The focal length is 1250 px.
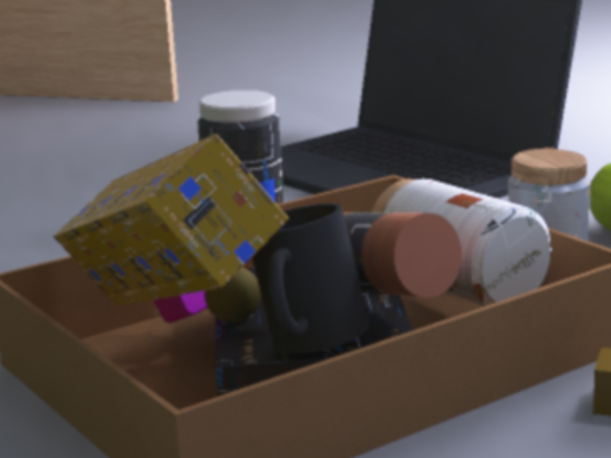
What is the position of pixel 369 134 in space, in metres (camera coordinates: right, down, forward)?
(0.080, -0.119, 1.571)

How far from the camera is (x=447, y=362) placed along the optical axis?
2.810 ft

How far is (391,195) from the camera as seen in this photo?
101.7 cm

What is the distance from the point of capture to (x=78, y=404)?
0.870 metres

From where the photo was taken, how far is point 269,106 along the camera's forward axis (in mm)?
1154

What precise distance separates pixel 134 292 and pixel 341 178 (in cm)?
52.3

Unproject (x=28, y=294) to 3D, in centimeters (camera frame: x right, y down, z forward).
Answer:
(-21.9, 5.2, 99.3)

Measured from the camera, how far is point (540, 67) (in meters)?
1.394

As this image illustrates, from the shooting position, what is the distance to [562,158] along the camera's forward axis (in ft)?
3.454

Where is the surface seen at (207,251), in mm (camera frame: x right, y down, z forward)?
(-61, 14, 784)

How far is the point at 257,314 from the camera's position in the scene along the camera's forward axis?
3.141ft

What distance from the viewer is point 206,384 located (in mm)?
939

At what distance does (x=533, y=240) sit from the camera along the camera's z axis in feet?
3.092
